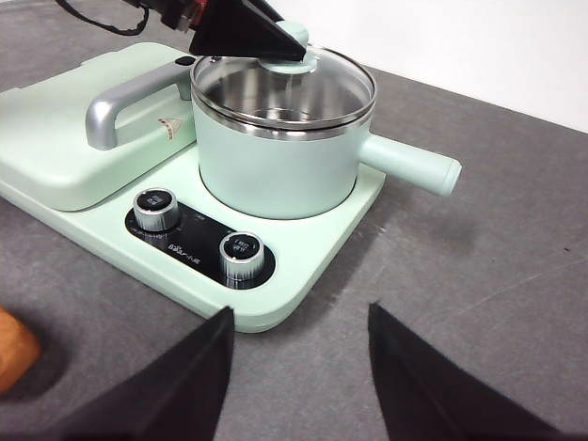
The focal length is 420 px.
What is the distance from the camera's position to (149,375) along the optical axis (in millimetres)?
84

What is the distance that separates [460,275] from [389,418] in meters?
0.339

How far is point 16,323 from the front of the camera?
290mm

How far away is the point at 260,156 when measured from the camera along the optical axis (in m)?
0.323

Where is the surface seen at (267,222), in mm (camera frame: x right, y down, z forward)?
(-23, 2, 362)

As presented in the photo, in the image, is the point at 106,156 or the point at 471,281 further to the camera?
the point at 471,281

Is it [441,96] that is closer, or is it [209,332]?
[209,332]

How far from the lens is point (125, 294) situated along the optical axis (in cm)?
36.4

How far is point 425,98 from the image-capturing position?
68.4 cm

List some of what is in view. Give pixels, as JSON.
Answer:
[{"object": "lid", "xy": [284, 80]}]

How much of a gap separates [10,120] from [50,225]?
4.11 inches

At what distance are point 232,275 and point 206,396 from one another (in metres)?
0.216

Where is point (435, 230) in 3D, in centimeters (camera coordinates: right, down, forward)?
(15.2, 1.1, 45.7)

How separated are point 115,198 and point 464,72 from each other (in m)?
0.588

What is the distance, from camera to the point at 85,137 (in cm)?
37.0

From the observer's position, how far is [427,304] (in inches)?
15.12

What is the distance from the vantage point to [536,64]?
2.091ft

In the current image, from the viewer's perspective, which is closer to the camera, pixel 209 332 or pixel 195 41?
pixel 209 332
